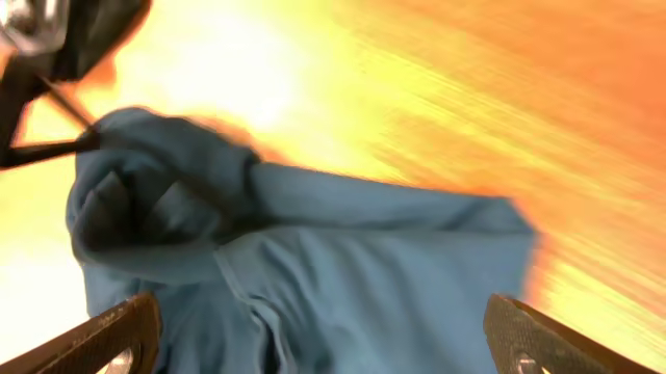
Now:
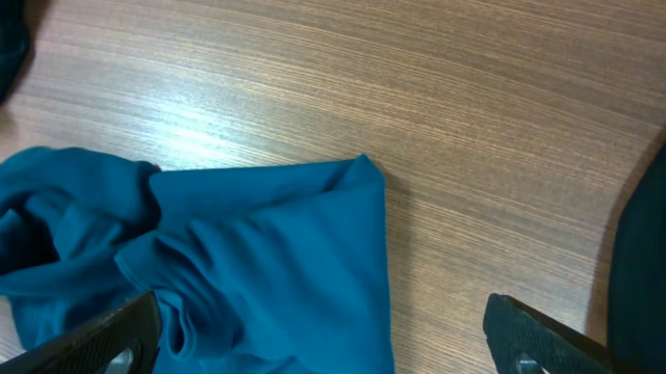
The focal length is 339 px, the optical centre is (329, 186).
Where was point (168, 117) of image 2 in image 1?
[282, 103]
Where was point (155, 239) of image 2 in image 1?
[262, 243]
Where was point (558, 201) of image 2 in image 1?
out of view
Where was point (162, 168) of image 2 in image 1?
[265, 157]
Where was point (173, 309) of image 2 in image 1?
[266, 325]
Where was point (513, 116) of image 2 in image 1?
out of view
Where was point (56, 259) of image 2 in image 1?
[142, 231]
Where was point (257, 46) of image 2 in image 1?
[399, 44]
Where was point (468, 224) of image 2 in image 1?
[619, 305]
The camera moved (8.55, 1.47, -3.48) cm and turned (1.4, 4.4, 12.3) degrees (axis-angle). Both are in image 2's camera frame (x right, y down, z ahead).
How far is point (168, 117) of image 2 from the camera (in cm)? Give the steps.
Match in image 1: (282, 103)
Lens distortion: small
With the camera's turn undone = (282, 103) rotated by (-1.4, -4.4, -12.3) degrees = (240, 125)
Parallax in x = 240 - 168 = 72 px
Pixels from centre = 240 - 329 = -89 px
Depth = (focal length · move right - pixels from centre · move ahead) / parallax = (339 · 8.55 - (-89) · (-3.48)) / 72 = (2898.45 - 309.72) / 72 = 2588.73 / 72 = 36.0 cm
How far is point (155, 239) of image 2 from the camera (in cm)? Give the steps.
Match in image 1: (262, 243)
Lens distortion: small
With the camera's turn undone = (262, 243) rotated by (-1.4, -4.4, -12.3) degrees = (249, 269)
Parallax in x = 249 - 155 = 94 px
Pixels from centre = 249 - 329 = -80 px
Depth = (focal length · move right - pixels from centre · move ahead) / parallax = (339 · 8.55 - (-80) · (-3.48)) / 94 = (2898.45 - 278.4) / 94 = 2620.05 / 94 = 27.9 cm
